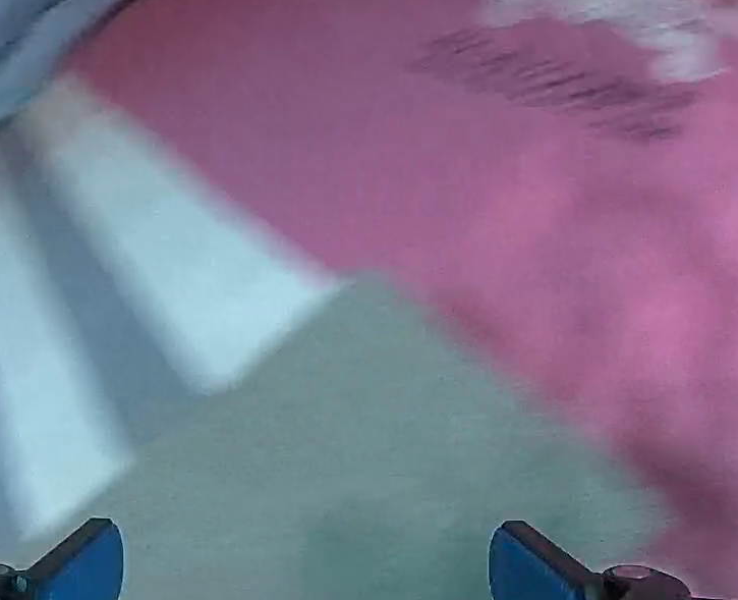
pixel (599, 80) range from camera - 0.32 m.
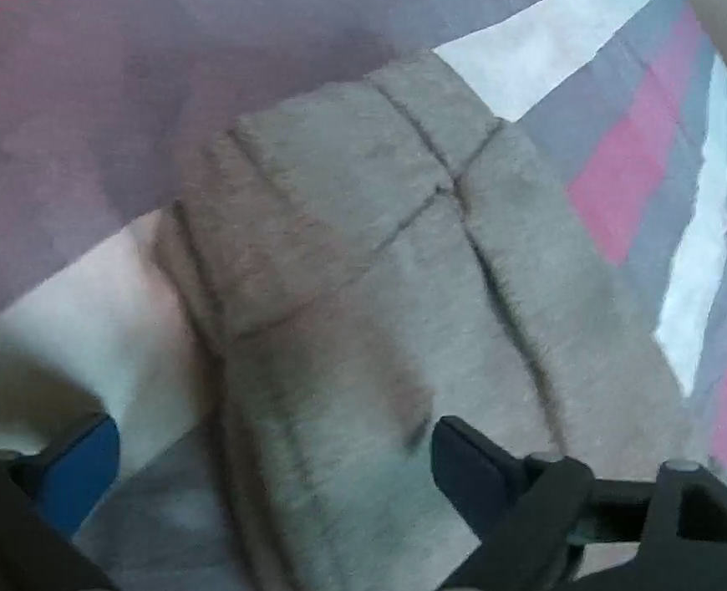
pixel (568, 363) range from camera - 0.22 m.
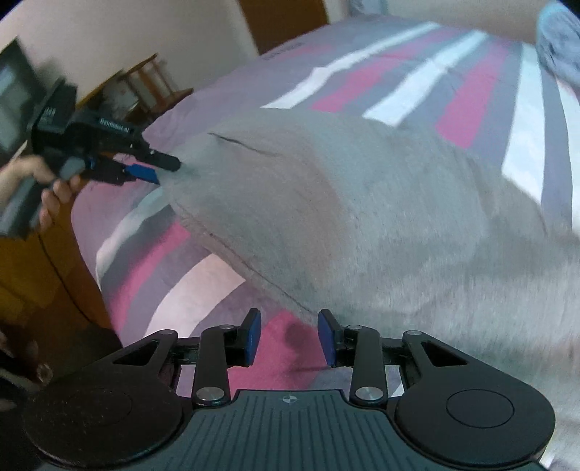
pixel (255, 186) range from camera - 0.26 m.
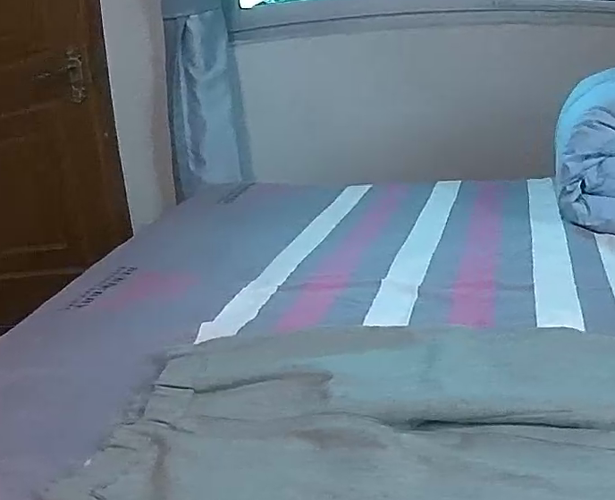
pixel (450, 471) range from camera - 0.46 m.
